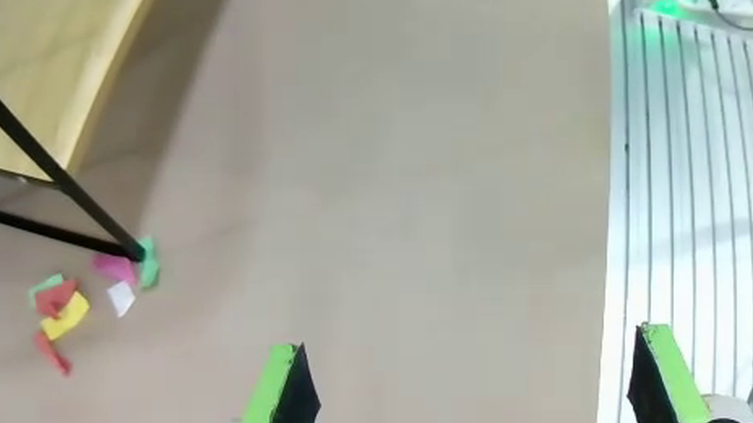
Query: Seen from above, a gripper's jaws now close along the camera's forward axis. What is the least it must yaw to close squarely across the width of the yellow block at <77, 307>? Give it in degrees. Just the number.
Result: 42
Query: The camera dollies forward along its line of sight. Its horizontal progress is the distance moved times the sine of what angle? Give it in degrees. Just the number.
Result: 21
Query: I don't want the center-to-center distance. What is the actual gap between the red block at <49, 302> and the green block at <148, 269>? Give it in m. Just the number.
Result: 0.059
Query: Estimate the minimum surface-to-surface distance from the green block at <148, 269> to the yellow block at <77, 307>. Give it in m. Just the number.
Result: 0.050
